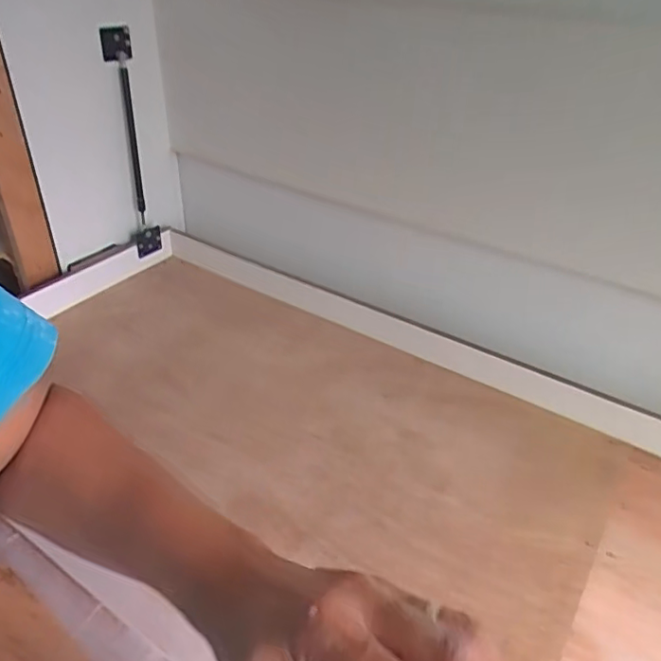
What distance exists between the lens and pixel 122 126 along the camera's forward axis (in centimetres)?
136.4

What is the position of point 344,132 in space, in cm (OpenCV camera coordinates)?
(2.5, -35.7, 103.6)

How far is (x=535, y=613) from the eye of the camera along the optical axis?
81.7cm

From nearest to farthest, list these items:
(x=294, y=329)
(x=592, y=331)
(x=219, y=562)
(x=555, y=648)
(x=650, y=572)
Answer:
(x=219, y=562), (x=555, y=648), (x=650, y=572), (x=592, y=331), (x=294, y=329)

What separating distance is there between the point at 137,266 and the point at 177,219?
0.177 metres

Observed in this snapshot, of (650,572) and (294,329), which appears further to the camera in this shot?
(294,329)

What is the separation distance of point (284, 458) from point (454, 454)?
31.1 cm

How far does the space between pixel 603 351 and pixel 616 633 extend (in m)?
0.625

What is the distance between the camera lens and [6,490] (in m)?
0.380

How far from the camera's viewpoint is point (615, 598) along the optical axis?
2.743 feet

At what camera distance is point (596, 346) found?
49.44 inches

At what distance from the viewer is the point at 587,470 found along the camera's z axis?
1.020 meters

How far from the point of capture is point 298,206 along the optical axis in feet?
4.646

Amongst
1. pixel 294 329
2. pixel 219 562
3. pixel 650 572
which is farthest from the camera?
pixel 294 329

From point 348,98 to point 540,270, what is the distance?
1.696 ft

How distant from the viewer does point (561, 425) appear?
44.04 inches

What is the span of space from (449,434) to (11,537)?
0.756 m

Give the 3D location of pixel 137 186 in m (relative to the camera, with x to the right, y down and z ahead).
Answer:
(-0.485, -0.363, 1.448)

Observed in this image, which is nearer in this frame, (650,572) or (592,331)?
(650,572)

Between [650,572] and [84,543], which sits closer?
[84,543]

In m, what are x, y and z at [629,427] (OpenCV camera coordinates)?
(0.564, 0.183, 1.088)

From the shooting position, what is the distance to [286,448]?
1.073m

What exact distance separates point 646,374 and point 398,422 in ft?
1.874
